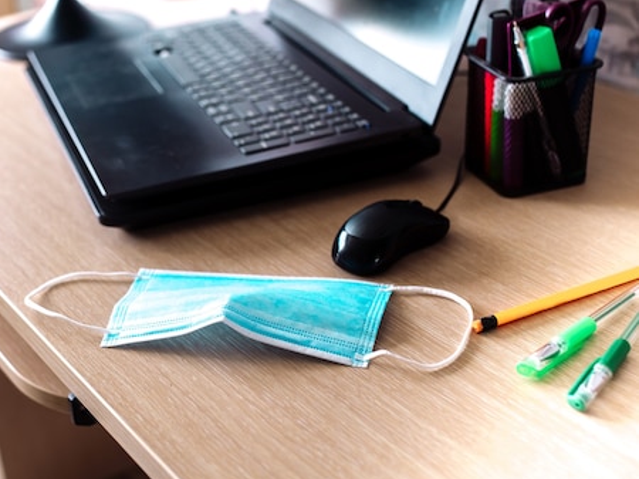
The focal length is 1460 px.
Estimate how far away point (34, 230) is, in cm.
114.0
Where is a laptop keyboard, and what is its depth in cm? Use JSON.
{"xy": [254, 90], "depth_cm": 127.5}
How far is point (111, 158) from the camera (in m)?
1.174
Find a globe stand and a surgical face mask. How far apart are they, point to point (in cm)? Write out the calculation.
Globe stand: at (64, 24), depth ≈ 153.7 cm
Surgical face mask: at (254, 311), depth ≈ 100.2 cm
Gap in the image plane ≈ 32.1 cm
Depth gap = 153.7 − 100.2 = 53.5 cm
Total distance = √(gap in the image plane² + depth gap²) = √(32.1² + 53.5²) = 62.4 cm
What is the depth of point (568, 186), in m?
1.154
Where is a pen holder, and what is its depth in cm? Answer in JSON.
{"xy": [528, 127], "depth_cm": 112.4}
